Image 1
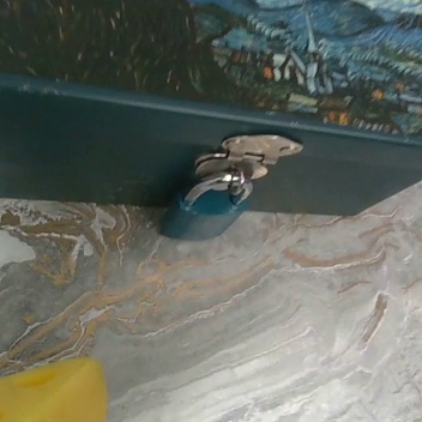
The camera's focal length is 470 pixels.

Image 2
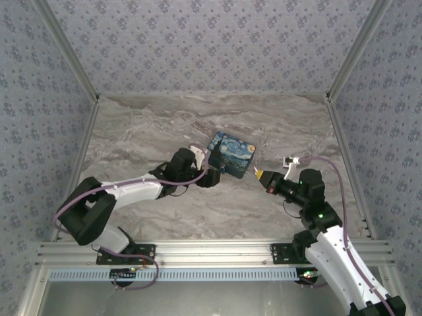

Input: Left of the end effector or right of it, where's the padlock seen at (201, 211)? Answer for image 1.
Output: Left
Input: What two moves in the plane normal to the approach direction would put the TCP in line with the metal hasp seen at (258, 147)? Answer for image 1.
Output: Left 4 millimeters and up 32 millimeters
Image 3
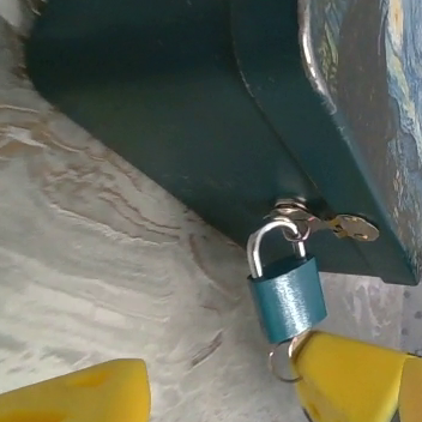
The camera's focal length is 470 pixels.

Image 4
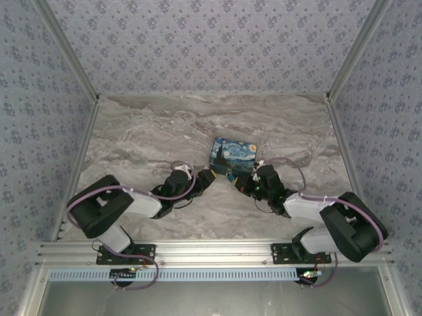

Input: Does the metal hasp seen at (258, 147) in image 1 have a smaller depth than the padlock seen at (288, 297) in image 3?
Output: Yes
